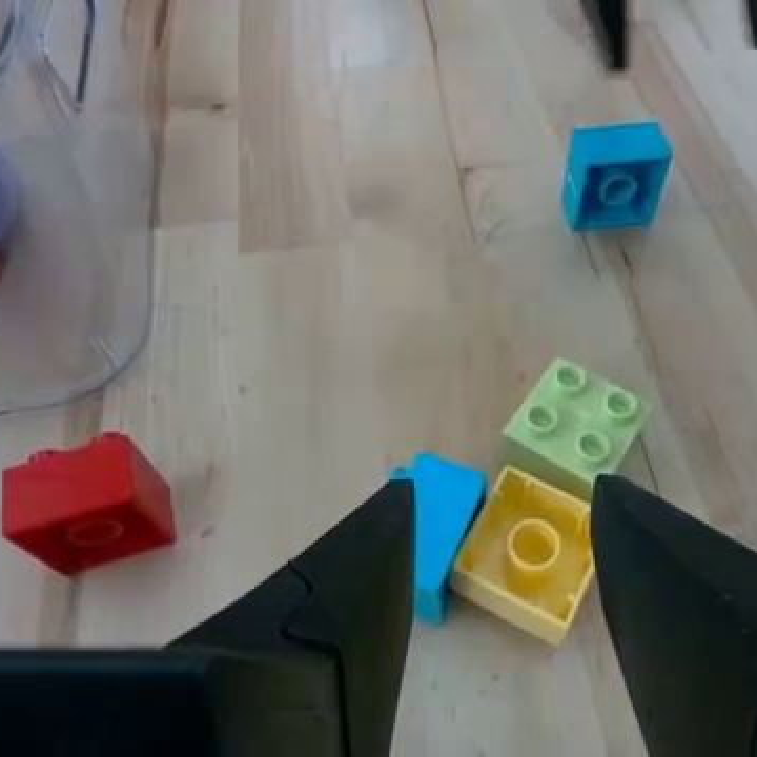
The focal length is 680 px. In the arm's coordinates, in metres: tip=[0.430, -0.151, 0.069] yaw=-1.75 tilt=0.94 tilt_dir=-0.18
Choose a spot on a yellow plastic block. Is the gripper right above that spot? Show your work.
Yellow plastic block: pixel (526, 558)
Spot straight below the gripper: (487, 621)
Offset right in the picture ≈ 0.010 m
Offset up in the picture ≈ 0.014 m
Picture right, in the arm's axes = (cos(yaw), sin(yaw)) = (cos(-1.75), sin(-1.75)) = (-0.178, -0.984)
Picture up, in the arm's axes = (-sin(yaw), cos(yaw)) = (0.984, -0.178)
Move = offset right · picture right + offset up · picture up = 0.010 · (-0.178, -0.984) + 0.014 · (0.984, -0.178) = (0.012, -0.012) m
Target = tip + move = (0.430, -0.151) + (0.012, -0.012) = (0.442, -0.163) m
Distance to move = √(0.012² + (-0.012)²) = 0.017 m
Lined up (within 0.02 m)? 0.017 < 0.02, so yes
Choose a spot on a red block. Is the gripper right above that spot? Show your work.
Red block: pixel (87, 507)
Spot straight below the gripper: (487, 621)
Offset right in the picture ≈ -0.099 m
Offset up in the picture ≈ 0.023 m
Picture right, in the arm's axes = (cos(yaw), sin(yaw)) = (cos(-1.75), sin(-1.75)) = (-0.178, -0.984)
Picture up, in the arm's axes = (-sin(yaw), cos(yaw)) = (0.984, -0.178)
Move = offset right · picture right + offset up · picture up = -0.099 · (-0.178, -0.984) + 0.023 · (0.984, -0.178) = (0.040, 0.093) m
Target = tip + move = (0.430, -0.151) + (0.040, 0.093) = (0.470, -0.058) m
Distance to move = √(0.040² + 0.093²) = 0.101 m
Lined up (within 0.02 m)? 0.101 ≥ 0.02, so no
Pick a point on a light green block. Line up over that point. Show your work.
Light green block: pixel (573, 430)
Spot straight below the gripper: (487, 621)
Offset right in the picture ≈ 0.025 m
Offset up in the picture ≈ 0.051 m
Picture right, in the arm's axes = (cos(yaw), sin(yaw)) = (cos(-1.75), sin(-1.75)) = (-0.178, -0.984)
Picture up, in the arm's axes = (-sin(yaw), cos(yaw)) = (0.984, -0.178)
Move = offset right · picture right + offset up · picture up = 0.025 · (-0.178, -0.984) + 0.051 · (0.984, -0.178) = (0.046, -0.034) m
Target = tip + move = (0.430, -0.151) + (0.046, -0.034) = (0.476, -0.185) m
Distance to move = √(0.046² + (-0.034)²) = 0.057 m
Already lined up (within 0.02 m)? 0.057 ≥ 0.02, so no
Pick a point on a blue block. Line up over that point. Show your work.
Blue block: pixel (619, 160)
Spot straight below the gripper: (487, 621)
Offset right in the picture ≈ 0.049 m
Offset up in the picture ≈ 0.150 m
Picture right, in the arm's axes = (cos(yaw), sin(yaw)) = (cos(-1.75), sin(-1.75)) = (-0.178, -0.984)
Picture up, in the arm's axes = (-sin(yaw), cos(yaw)) = (0.984, -0.178)
Move = offset right · picture right + offset up · picture up = 0.049 · (-0.178, -0.984) + 0.150 · (0.984, -0.178) = (0.139, -0.075) m
Target = tip + move = (0.430, -0.151) + (0.139, -0.075) = (0.569, -0.226) m
Distance to move = √(0.139² + (-0.075)²) = 0.158 m
Already lined up (within 0.02 m)? 0.158 ≥ 0.02, so no
